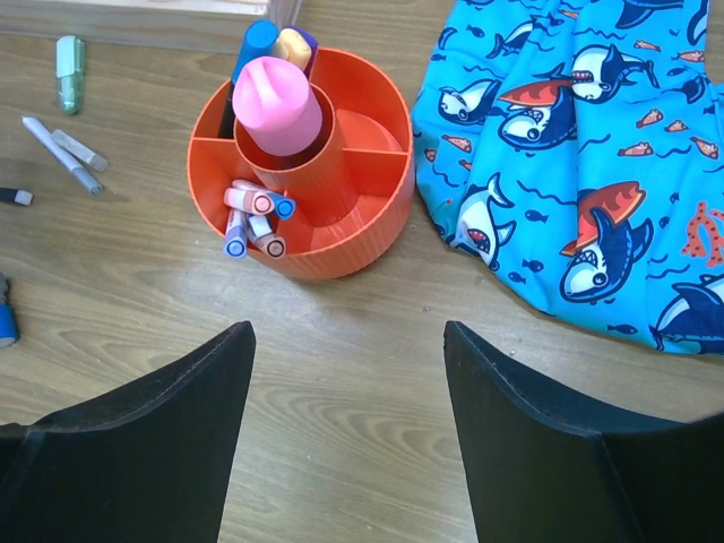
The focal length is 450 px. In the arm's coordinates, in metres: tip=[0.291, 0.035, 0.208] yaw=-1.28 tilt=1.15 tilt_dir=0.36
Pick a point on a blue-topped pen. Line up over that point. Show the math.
Blue-topped pen: pixel (263, 34)
Going straight down, the gripper lands at: (395, 369)
Gap right in the image ≈ -0.055 m
Gap up in the image ≈ 0.171 m
Image right, in the arm's axes = (cos(yaw), sin(yaw)) = (cos(-1.28), sin(-1.28)) = (0.287, -0.958)
Image up, in the arm's axes = (-sin(yaw), cos(yaw)) = (0.958, 0.287)
Move = gap right * image right + gap up * image up = -0.055 * (0.287, -0.958) + 0.171 * (0.958, 0.287) = (0.148, 0.102) m
New position = tip + move = (0.291, 0.035) + (0.148, 0.102) = (0.439, 0.137) m
Distance to move = sqrt(0.148^2 + 0.102^2) = 0.180 m
Already lined up (within 0.02 m)? 0.180 >= 0.02, so no
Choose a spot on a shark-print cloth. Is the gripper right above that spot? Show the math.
Shark-print cloth: pixel (567, 118)
Going straight down, the gripper lands at: (395, 369)
Gap right in the image ≈ 0.135 m
Gap up in the image ≈ 0.175 m
Image right, in the arm's axes = (cos(yaw), sin(yaw)) = (cos(-1.28), sin(-1.28)) = (0.287, -0.958)
Image up, in the arm's axes = (-sin(yaw), cos(yaw)) = (0.958, 0.287)
Move = gap right * image right + gap up * image up = 0.135 * (0.287, -0.958) + 0.175 * (0.958, 0.287) = (0.206, -0.079) m
New position = tip + move = (0.291, 0.035) + (0.206, -0.079) = (0.497, -0.044) m
Distance to move = sqrt(0.206^2 + (-0.079)^2) = 0.221 m
Lined up (within 0.02 m)? 0.221 >= 0.02, so no
